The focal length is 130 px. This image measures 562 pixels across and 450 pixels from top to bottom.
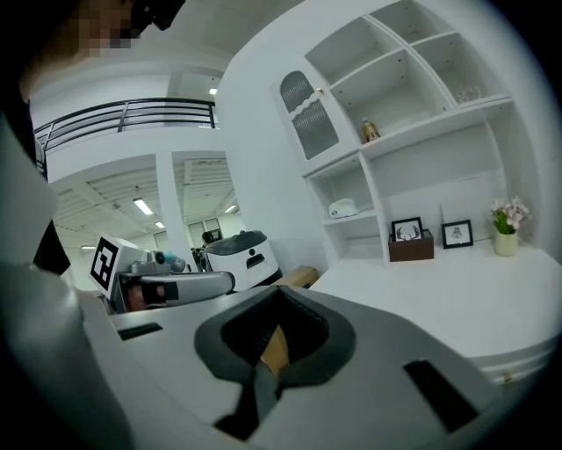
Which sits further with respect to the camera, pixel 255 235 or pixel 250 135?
pixel 250 135

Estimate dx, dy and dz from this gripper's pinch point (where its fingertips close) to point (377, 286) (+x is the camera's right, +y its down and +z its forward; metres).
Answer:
(0.357, 0.183, 0.291)

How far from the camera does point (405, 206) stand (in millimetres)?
522

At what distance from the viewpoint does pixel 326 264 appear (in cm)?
94.0

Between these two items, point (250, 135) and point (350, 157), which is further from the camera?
point (250, 135)

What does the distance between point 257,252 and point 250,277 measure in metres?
0.20

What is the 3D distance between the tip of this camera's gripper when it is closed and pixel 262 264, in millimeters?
989

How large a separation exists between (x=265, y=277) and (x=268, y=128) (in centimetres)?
131.2

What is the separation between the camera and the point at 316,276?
3.016ft

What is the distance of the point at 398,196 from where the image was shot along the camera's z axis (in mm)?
538

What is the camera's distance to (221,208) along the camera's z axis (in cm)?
482.3

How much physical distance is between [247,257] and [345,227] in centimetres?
72.2

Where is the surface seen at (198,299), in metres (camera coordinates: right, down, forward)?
(-0.090, 0.083, 0.118)

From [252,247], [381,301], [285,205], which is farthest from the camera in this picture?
[285,205]

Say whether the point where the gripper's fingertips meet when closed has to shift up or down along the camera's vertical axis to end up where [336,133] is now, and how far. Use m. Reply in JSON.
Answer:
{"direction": "up", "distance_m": 0.421}

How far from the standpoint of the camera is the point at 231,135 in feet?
5.25

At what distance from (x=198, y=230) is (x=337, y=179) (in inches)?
228.88

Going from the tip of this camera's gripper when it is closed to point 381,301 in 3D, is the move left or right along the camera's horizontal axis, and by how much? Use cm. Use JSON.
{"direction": "right", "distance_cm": 32.7}

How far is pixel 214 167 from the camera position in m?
2.49

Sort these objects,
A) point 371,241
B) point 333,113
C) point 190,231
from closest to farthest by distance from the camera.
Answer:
point 333,113 → point 371,241 → point 190,231

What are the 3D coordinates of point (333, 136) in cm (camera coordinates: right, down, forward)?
(21.6, -36.2, 48.0)

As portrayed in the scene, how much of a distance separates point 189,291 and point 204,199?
4.65 meters

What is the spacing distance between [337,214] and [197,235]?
5.86 m

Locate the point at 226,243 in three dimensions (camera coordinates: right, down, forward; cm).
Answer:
(-40.8, 15.8, 94.0)

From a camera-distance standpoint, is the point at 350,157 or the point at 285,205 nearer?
the point at 350,157

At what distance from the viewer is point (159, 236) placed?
4.06 m

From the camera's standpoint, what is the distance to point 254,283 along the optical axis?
3.112ft
